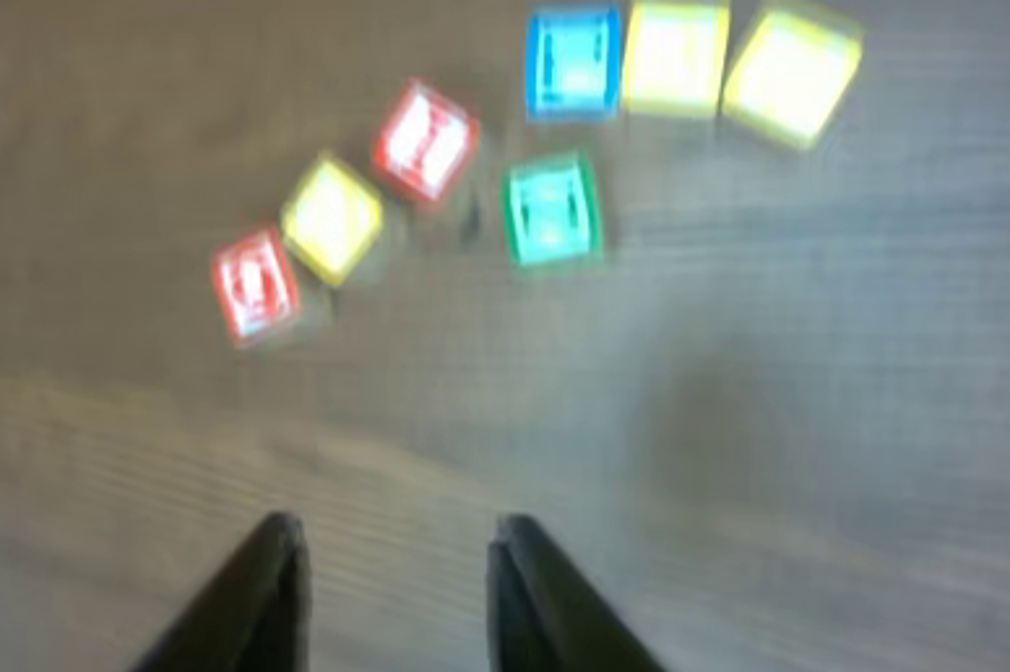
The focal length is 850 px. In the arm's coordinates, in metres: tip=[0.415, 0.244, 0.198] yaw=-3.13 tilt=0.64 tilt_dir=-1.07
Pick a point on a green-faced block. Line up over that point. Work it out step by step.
Green-faced block: pixel (553, 222)
Where the gripper would land: (595, 423)
Error right in the picture: about -0.009 m
Error up in the picture: about 0.065 m
Picture right, in the arm's axes = (cos(yaw), sin(yaw)) = (cos(-3.13), sin(-3.13)) = (-1.000, -0.012)
Picture up, in the arm's axes = (-sin(yaw), cos(yaw)) = (0.012, -1.000)
Move = error right * picture right + error up * picture up = -0.009 * (-1.000, -0.012) + 0.065 * (0.012, -1.000) = (0.010, -0.065) m
Target = tip + move = (0.415, 0.244) + (0.010, -0.065) = (0.425, 0.179) m
Distance to move = sqrt(0.010^2 + (-0.065)^2) = 0.066 m
Lined up already (within 0.02 m)? 0.066 >= 0.02, so no
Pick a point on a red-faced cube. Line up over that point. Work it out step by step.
Red-faced cube: pixel (428, 139)
Where the gripper would land: (595, 423)
Error right in the picture: about -0.051 m
Error up in the picture: about 0.096 m
Picture right, in the arm's axes = (cos(yaw), sin(yaw)) = (cos(-3.13), sin(-3.13)) = (-1.000, -0.012)
Picture up, in the arm's axes = (-sin(yaw), cos(yaw)) = (0.012, -1.000)
Move = error right * picture right + error up * picture up = -0.051 * (-1.000, -0.012) + 0.096 * (0.012, -1.000) = (0.052, -0.095) m
Target = tip + move = (0.415, 0.244) + (0.052, -0.095) = (0.467, 0.149) m
Distance to move = sqrt(0.052^2 + (-0.095)^2) = 0.108 m
Lined up already (within 0.02 m)? 0.108 >= 0.02, so no
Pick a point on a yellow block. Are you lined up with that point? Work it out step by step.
Yellow block: pixel (803, 53)
Where the gripper would land: (595, 423)
Error right in the picture: about 0.065 m
Error up in the picture: about 0.111 m
Picture right, in the arm's axes = (cos(yaw), sin(yaw)) = (cos(-3.13), sin(-3.13)) = (-1.000, -0.012)
Picture up, in the arm's axes = (-sin(yaw), cos(yaw)) = (0.012, -1.000)
Move = error right * picture right + error up * picture up = 0.065 * (-1.000, -0.012) + 0.111 * (0.012, -1.000) = (-0.064, -0.112) m
Target = tip + move = (0.415, 0.244) + (-0.064, -0.112) = (0.351, 0.132) m
Distance to move = sqrt((-0.064)^2 + (-0.112)^2) = 0.129 m
Lined up (within 0.02 m)? 0.129 >= 0.02, so no
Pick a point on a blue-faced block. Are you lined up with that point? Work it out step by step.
Blue-faced block: pixel (571, 32)
Where the gripper would land: (595, 423)
Error right in the picture: about -0.002 m
Error up in the picture: about 0.126 m
Picture right, in the arm's axes = (cos(yaw), sin(yaw)) = (cos(-3.13), sin(-3.13)) = (-1.000, -0.012)
Picture up, in the arm's axes = (-sin(yaw), cos(yaw)) = (0.012, -1.000)
Move = error right * picture right + error up * picture up = -0.002 * (-1.000, -0.012) + 0.126 * (0.012, -1.000) = (0.004, -0.126) m
Target = tip + move = (0.415, 0.244) + (0.004, -0.126) = (0.419, 0.118) m
Distance to move = sqrt(0.004^2 + (-0.126)^2) = 0.126 m
Lined up (within 0.02 m)? 0.126 >= 0.02, so no
